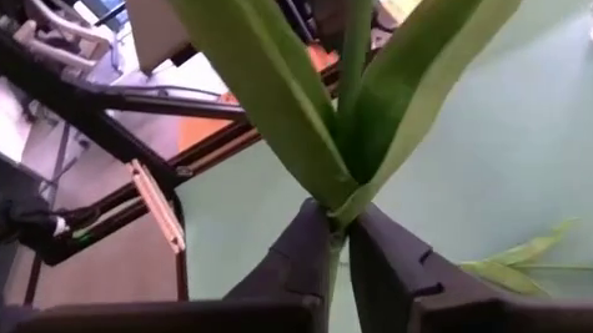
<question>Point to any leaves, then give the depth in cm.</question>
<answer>(276, 72), 8.3cm</answer>
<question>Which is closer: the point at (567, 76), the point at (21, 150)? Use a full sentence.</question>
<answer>The nearer to the camera, of the point at (567, 76) and the point at (21, 150), is the point at (567, 76).</answer>
